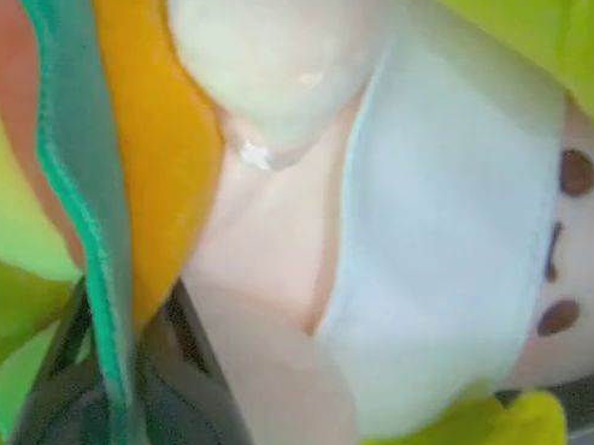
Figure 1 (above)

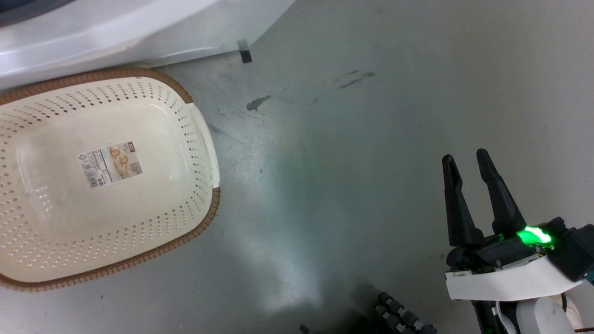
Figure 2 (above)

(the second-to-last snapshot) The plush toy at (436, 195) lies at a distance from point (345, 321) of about one inch.
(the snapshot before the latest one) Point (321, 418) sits four inches from the camera.
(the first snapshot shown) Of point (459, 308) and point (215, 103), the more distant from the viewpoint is point (459, 308).
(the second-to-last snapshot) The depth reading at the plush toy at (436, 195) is four inches.
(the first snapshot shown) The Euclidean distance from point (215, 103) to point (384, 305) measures two inches.
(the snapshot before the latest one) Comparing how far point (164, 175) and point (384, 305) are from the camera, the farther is point (384, 305).
